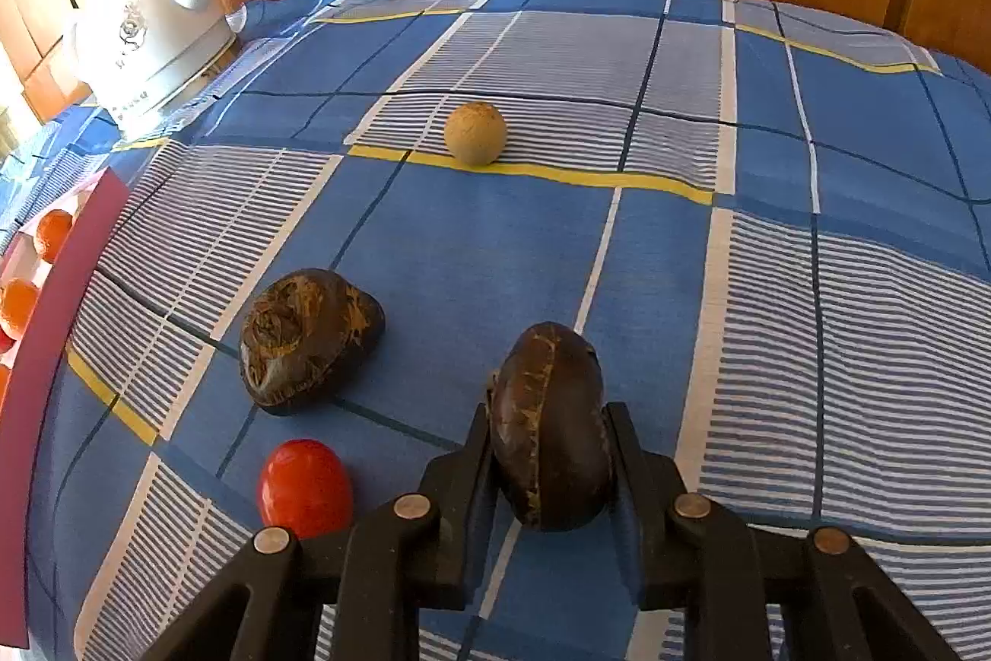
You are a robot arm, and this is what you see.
Is the dark brown wrinkled fruit at (x=552, y=371) broader than 5 cm?
No.

Someone wants to drag the red tomato at (x=305, y=485) to the tan round fruit at (x=474, y=133). Do they drag it right or left in the picture?
Right.

The red tomato at (x=305, y=485) is fixed in place; which horizontal direction should the dark brown wrinkled fruit at (x=552, y=371) be shifted to reach it?
Left.

